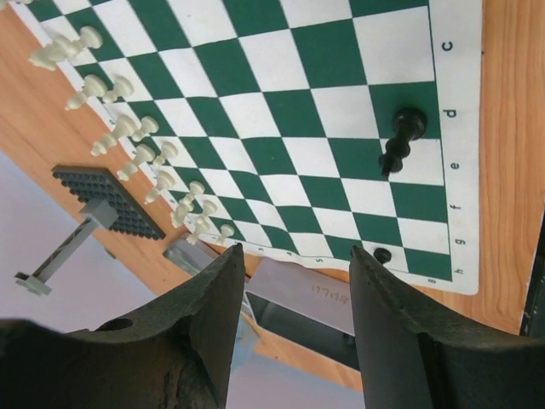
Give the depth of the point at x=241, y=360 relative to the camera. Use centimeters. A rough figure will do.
69 cm
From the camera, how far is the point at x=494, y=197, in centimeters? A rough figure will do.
22 cm
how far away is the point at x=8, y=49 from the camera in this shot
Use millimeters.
363 mm
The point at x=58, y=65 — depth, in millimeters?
339 mm
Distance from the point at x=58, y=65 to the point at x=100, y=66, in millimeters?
59 mm
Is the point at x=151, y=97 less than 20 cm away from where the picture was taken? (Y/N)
N
